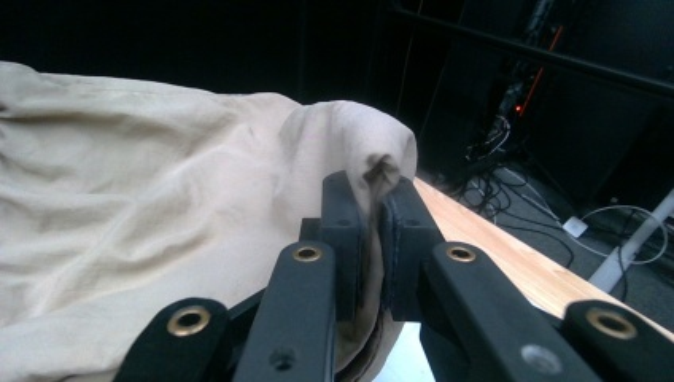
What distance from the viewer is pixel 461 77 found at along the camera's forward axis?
49.08 inches

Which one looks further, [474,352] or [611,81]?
[611,81]

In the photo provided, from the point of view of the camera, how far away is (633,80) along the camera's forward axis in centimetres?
75.5

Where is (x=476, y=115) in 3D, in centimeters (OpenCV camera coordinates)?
(56.2, -30.2, 138.8)

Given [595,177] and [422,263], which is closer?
[422,263]

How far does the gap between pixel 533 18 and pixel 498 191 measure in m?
0.783

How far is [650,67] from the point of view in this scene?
4.048ft

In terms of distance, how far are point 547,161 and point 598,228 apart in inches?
14.00

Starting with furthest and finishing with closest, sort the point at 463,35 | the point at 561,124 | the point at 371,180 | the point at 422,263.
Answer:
1. the point at 561,124
2. the point at 463,35
3. the point at 371,180
4. the point at 422,263

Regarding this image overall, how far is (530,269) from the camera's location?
0.374 metres

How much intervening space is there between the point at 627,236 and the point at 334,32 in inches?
53.30

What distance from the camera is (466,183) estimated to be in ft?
5.364

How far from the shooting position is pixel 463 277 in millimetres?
63

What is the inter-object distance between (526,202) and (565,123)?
1.255 feet

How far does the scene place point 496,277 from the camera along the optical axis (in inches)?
2.50

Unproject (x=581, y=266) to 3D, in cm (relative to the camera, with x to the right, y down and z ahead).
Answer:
(94.3, 29.3, 132.2)

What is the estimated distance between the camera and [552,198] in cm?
160.0
